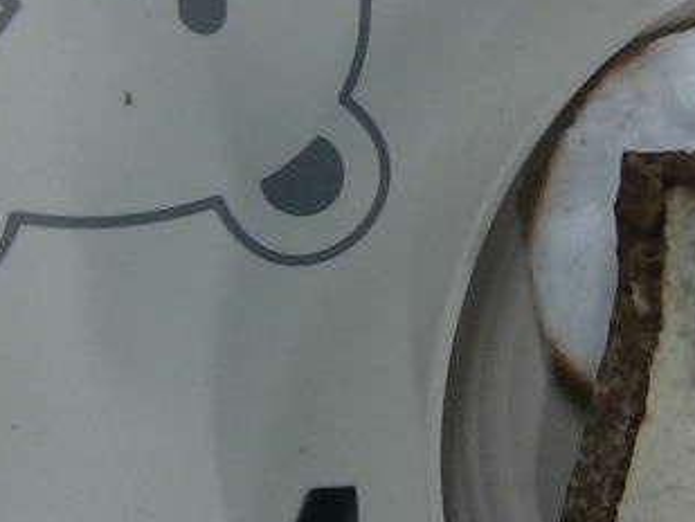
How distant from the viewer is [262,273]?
0.210 meters

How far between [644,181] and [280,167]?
72 millimetres

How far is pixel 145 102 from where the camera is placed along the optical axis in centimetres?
20.0

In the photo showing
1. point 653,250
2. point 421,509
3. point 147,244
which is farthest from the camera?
point 421,509

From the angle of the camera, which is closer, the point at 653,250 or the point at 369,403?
the point at 653,250

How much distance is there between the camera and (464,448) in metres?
0.225

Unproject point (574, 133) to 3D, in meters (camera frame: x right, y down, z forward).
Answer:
(0.046, -0.025, 0.206)

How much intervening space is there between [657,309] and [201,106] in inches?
3.68

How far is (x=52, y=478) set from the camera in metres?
0.203

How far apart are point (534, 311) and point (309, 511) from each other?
3.79 inches

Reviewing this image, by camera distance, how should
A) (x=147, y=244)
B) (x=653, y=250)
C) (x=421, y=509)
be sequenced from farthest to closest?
1. (x=421, y=509)
2. (x=147, y=244)
3. (x=653, y=250)

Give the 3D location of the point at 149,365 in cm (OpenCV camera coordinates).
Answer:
(-3.7, 1.9, 20.6)

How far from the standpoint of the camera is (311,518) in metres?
0.140

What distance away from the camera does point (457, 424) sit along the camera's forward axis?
8.81 inches

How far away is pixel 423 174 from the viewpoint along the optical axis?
21.7 cm

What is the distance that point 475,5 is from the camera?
0.216 metres

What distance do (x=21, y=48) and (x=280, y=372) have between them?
78 millimetres

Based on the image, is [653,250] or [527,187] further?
[527,187]

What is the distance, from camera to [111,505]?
0.679ft

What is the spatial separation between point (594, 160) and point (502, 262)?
1.19 inches

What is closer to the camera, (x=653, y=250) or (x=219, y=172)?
(x=653, y=250)

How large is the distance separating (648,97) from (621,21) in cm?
2.7

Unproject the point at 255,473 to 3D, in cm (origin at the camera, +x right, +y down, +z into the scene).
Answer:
(-1.8, 4.1, 21.4)
